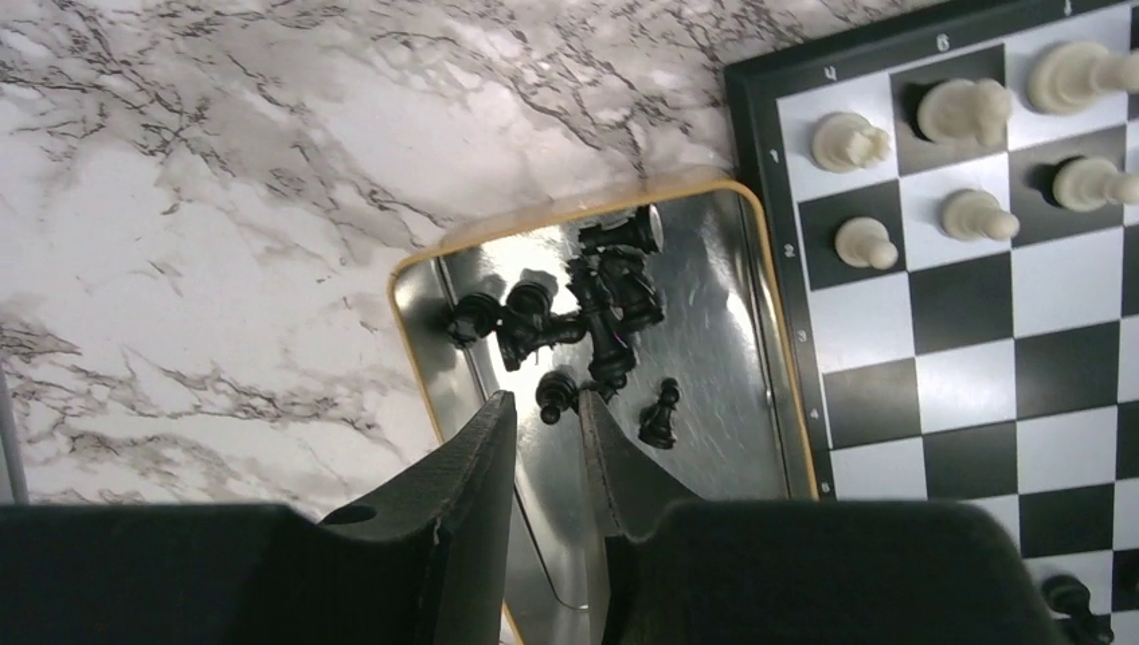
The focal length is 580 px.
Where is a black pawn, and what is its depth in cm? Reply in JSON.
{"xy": [654, 433], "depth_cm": 23.0}
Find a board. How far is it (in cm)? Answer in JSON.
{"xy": [966, 348], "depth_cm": 20.0}
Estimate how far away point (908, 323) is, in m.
0.199
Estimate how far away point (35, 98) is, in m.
0.225
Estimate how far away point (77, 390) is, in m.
0.272
